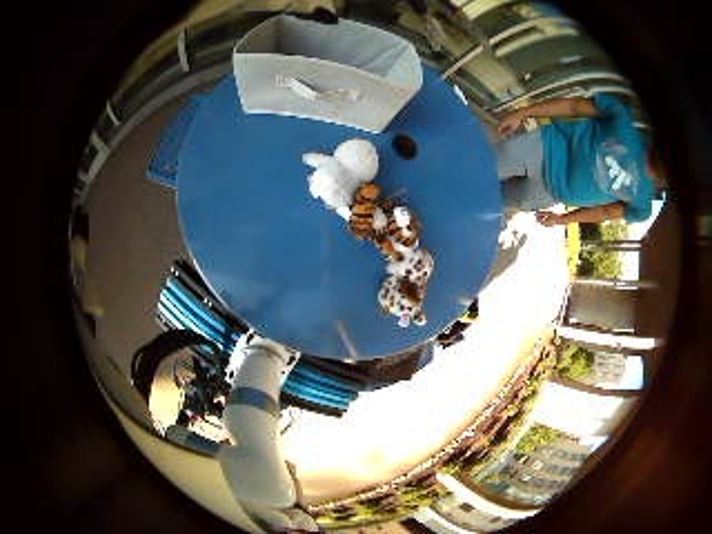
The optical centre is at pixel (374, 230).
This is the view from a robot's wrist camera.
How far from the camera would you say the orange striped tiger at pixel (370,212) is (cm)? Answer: About 28.1 centimeters
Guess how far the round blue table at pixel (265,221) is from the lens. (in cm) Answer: About 28.1 centimeters
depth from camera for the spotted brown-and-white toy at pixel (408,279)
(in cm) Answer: About 31.7 centimeters
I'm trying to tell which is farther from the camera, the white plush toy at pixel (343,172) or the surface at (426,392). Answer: The surface at (426,392)
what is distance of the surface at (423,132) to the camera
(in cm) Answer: About 42.8 centimeters
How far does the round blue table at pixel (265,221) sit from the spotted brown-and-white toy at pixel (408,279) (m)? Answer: About 0.295 meters
